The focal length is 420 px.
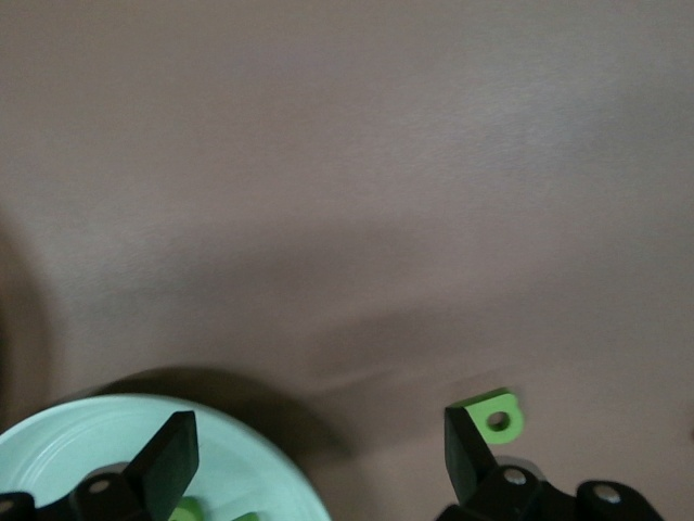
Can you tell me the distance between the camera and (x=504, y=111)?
0.191 m

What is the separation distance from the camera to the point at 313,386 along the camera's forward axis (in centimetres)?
21.2

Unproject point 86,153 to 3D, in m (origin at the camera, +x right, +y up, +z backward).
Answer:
(-0.127, 0.052, -0.201)

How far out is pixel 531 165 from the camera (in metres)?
0.194

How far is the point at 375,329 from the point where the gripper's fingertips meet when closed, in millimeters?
56

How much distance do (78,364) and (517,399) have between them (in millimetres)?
225

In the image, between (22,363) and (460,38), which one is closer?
(460,38)

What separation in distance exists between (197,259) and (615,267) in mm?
201

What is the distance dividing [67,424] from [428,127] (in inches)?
8.84

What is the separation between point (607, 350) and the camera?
20.4cm

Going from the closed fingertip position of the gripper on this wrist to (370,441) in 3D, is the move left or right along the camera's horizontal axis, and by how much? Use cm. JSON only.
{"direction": "right", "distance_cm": 2.2}

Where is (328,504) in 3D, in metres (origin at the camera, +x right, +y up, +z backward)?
(-0.011, -0.128, -0.221)

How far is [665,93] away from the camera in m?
0.188

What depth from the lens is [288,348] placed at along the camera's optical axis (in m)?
0.210

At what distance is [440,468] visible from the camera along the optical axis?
21.5 cm

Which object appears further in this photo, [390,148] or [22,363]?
[22,363]

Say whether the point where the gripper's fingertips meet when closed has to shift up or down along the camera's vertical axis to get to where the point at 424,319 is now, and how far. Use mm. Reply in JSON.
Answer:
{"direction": "up", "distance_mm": 32}

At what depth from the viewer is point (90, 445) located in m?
0.212

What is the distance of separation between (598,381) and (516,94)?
144 millimetres

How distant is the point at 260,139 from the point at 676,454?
0.258 metres

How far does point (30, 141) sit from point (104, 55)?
55 millimetres

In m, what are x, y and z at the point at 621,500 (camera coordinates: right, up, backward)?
(0.060, -0.052, -0.091)

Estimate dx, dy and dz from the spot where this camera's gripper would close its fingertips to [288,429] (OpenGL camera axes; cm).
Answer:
(-2.0, -2.6, -5.2)

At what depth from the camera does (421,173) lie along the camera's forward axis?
196 millimetres
